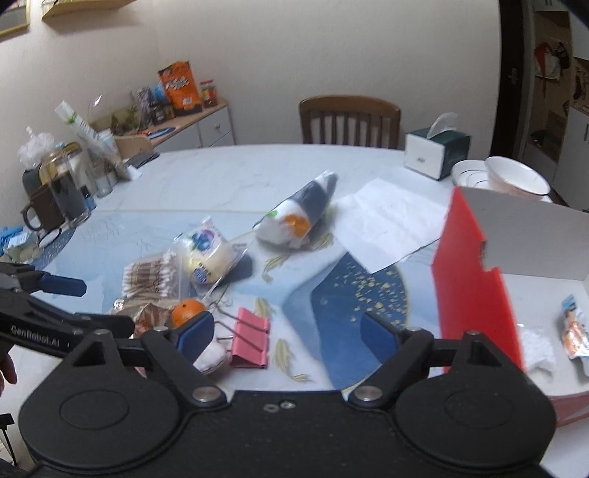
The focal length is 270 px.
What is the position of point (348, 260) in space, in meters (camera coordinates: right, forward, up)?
(0.070, 0.320, -0.011)

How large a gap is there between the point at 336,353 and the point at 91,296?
32.9 centimetres

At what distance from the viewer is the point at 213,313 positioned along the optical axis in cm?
27.8

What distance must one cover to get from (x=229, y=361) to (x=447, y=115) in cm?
56.7

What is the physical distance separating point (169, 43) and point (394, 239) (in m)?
1.45

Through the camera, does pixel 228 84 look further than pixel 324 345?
Yes

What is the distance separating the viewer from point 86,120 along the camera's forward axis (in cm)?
71.3

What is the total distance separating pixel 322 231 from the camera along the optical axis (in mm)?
365

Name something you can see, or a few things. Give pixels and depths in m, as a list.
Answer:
- pink binder clip (251, 340): 0.232 m
- tissue box (436, 151): 0.425 m

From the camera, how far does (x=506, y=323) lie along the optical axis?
11.5 centimetres

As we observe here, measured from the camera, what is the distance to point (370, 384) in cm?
6.0

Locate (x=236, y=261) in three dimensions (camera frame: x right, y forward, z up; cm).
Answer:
(-5.9, 30.8, -1.2)

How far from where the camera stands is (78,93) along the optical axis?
668mm

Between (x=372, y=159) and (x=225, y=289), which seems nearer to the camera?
(x=225, y=289)

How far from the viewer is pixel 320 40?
914 mm

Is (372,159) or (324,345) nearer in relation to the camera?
(324,345)

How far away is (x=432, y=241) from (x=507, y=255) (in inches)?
4.17

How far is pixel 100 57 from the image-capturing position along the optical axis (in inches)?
27.90
